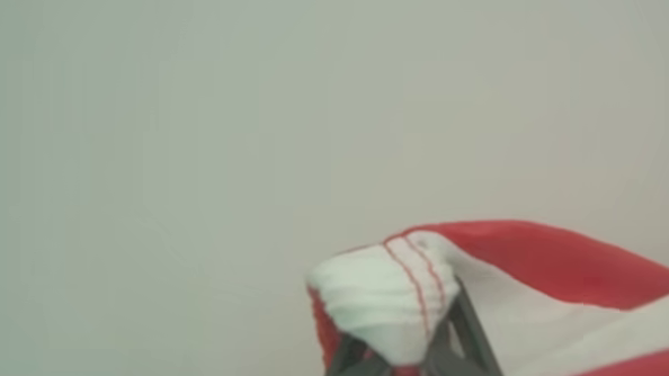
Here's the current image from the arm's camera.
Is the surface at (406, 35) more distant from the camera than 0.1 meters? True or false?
true
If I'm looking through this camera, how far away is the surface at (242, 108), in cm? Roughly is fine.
It's about 25 centimeters away.
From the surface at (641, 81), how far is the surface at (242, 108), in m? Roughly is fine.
~0.22 meters
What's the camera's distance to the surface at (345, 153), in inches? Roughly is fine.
Somewhere near 10 inches.
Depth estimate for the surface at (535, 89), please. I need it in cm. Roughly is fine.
Roughly 28 centimeters from the viewpoint.
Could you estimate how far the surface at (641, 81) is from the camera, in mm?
297 millimeters or so.
